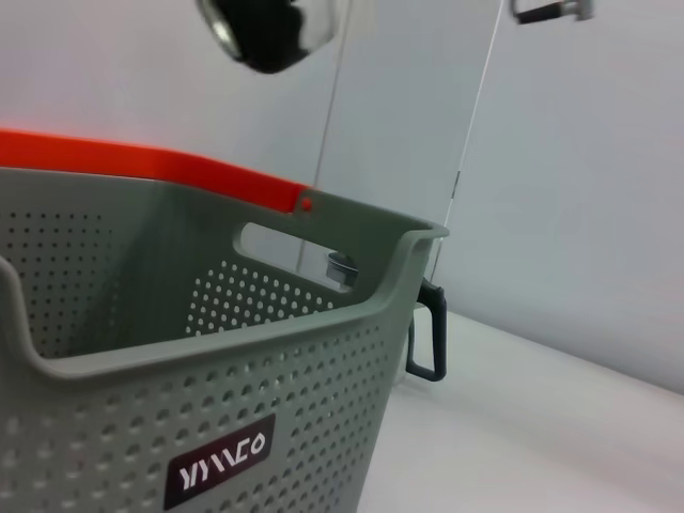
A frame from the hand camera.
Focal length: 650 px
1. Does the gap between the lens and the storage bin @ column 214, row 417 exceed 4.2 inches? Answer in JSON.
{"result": true}
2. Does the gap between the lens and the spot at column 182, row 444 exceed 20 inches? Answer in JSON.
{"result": false}
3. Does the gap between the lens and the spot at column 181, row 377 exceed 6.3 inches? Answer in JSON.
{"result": true}
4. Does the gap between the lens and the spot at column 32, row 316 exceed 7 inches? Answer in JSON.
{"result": true}
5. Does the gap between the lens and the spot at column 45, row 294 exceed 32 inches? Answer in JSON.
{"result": false}
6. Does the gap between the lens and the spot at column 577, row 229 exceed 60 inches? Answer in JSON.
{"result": false}
